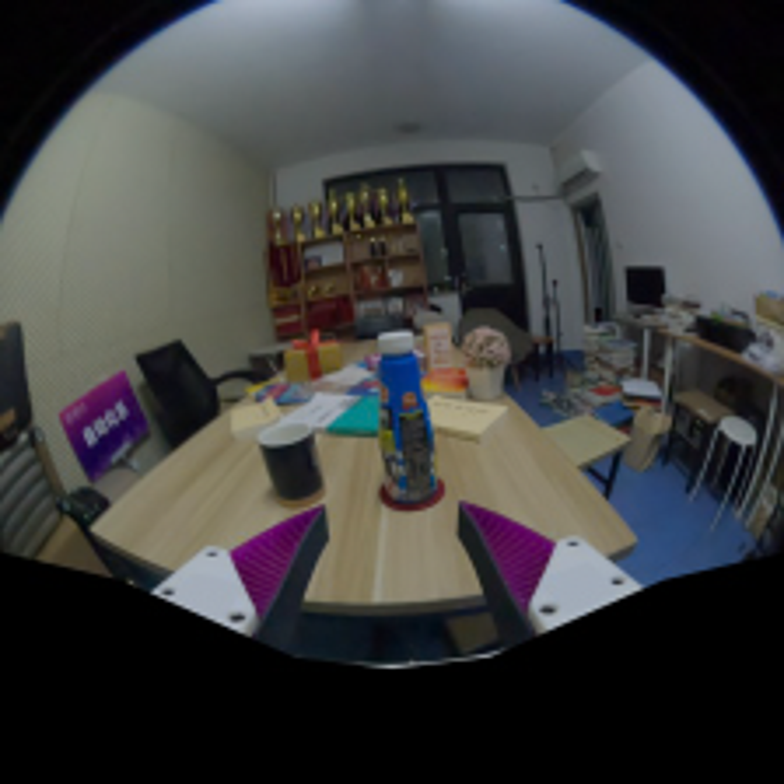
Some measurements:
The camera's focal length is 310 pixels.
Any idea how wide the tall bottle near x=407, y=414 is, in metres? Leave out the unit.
0.056
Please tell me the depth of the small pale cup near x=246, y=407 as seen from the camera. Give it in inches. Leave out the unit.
32.1
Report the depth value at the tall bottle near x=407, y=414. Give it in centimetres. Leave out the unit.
34.4
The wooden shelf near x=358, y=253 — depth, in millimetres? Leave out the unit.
3272
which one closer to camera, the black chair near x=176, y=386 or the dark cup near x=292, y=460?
dark cup
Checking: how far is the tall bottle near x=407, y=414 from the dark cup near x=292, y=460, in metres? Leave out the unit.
0.162
